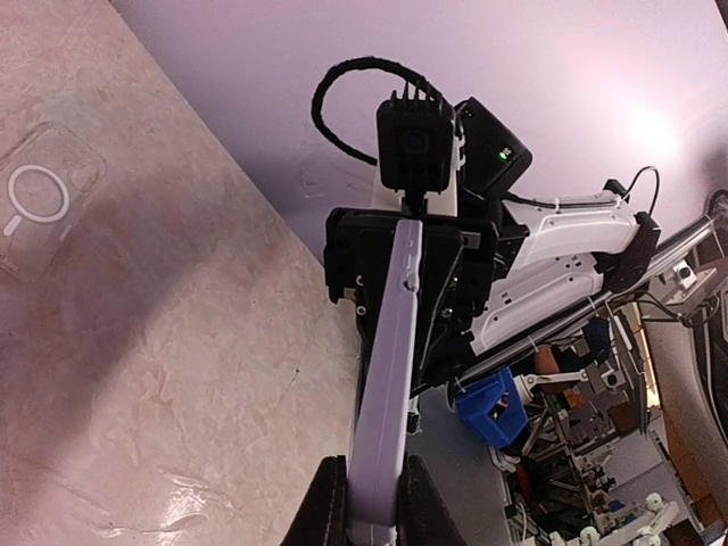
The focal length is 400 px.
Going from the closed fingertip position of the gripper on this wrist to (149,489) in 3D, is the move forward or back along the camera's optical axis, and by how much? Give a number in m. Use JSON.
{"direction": "forward", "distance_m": 0.105}

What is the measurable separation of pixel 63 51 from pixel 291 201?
438 mm

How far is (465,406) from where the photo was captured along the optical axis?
0.792 meters

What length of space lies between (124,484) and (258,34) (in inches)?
24.21

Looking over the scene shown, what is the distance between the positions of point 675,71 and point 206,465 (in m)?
0.891

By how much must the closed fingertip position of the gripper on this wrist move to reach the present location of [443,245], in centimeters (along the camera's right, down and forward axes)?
(3.9, -6.6, 11.2)

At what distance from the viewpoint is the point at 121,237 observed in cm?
29.2

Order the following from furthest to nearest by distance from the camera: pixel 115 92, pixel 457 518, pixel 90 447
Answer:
1. pixel 457 518
2. pixel 115 92
3. pixel 90 447

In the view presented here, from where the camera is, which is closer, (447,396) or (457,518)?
(457,518)

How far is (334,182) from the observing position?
65.5 cm

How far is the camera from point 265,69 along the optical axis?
1.867ft

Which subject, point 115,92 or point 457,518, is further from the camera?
point 457,518

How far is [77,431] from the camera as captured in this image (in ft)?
0.589

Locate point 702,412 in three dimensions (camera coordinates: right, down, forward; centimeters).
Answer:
(419.7, 172.4, 355.4)

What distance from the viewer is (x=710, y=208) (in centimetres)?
62.3

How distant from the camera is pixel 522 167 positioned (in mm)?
281

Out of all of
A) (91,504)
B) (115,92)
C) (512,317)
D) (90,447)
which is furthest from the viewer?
(512,317)

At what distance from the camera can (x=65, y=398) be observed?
18.3cm

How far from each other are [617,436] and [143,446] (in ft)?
12.797

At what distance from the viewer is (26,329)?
18.0 centimetres

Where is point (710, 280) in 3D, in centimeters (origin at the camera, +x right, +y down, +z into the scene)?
(68.5, 1.3, 59.2)

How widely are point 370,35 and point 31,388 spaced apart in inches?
23.72

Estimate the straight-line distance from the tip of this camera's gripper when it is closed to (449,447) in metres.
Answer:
0.640

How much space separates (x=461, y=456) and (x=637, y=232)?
0.500 metres

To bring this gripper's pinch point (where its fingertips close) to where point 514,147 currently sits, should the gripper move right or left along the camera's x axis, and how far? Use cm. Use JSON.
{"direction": "right", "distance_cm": 10.8}

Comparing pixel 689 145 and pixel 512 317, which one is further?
pixel 689 145

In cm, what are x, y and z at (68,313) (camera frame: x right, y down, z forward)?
(-19.6, 2.6, 21.4)
